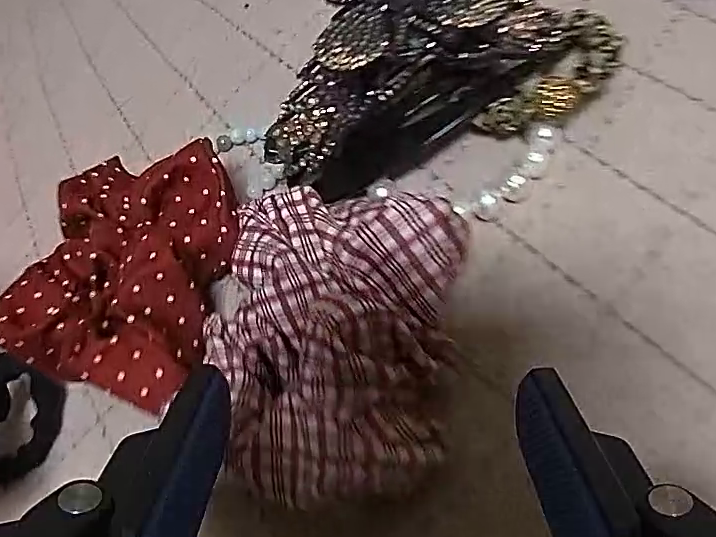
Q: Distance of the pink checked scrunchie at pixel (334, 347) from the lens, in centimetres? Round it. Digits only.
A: 14
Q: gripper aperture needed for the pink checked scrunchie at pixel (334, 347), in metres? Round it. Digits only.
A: 0.06
